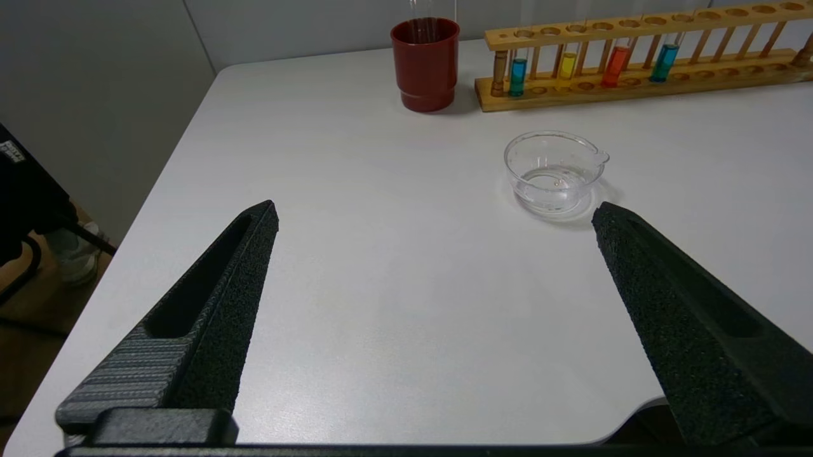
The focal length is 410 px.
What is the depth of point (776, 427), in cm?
6.2
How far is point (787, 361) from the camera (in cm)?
6.9
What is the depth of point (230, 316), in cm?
8.9
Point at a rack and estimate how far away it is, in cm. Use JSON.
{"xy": [766, 67], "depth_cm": 49.0}
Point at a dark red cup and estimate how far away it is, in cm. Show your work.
Location: (424, 59)
Edge pixels: (395, 65), (456, 65)
Size in pixels = 456 - 395 = 61 px
Physical size ≈ 7.2 cm
Depth = focal length × physical size / size in pixels = 410 × 7.2 / 61 = 48.4 cm
